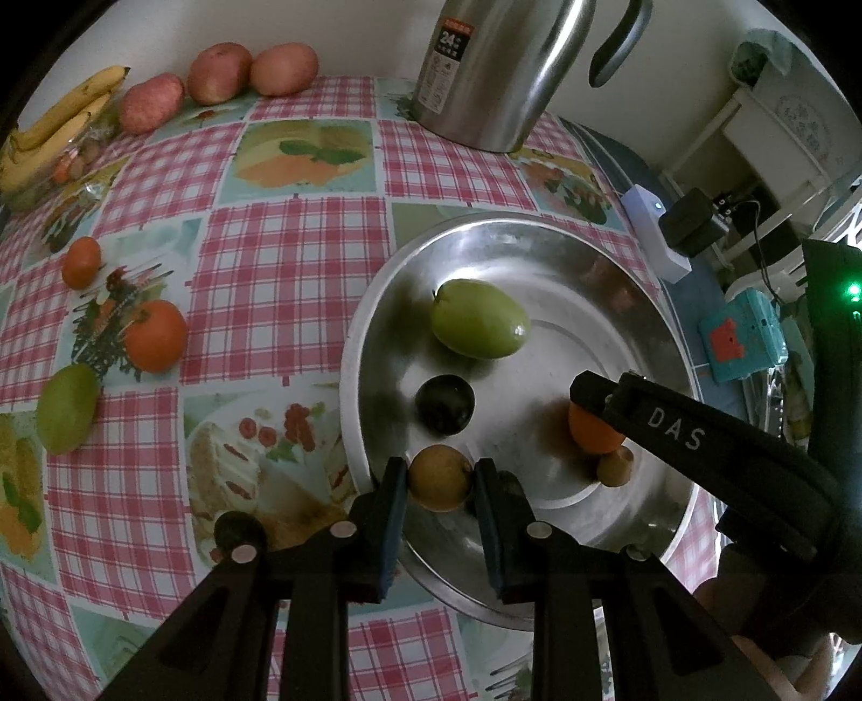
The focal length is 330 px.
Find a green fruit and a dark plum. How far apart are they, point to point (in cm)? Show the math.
Green fruit: pixel (480, 317), depth ≈ 15.0 cm
Dark plum: pixel (445, 404), depth ≈ 14.6 cm
Offset in the image plane ≈ 4.3 cm
Depth offset = 15.0 - 14.6 = 0.4 cm
Total distance = √(offset in the image plane² + depth offset²) = √(4.3² + 0.4²) = 4.3 cm
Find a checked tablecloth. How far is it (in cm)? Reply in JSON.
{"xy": [269, 269], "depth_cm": 16.2}
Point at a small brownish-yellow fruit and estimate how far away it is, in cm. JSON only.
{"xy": [439, 477], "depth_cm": 10.8}
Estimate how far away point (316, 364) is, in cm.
15.6
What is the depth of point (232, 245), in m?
0.160
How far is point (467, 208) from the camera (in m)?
0.215
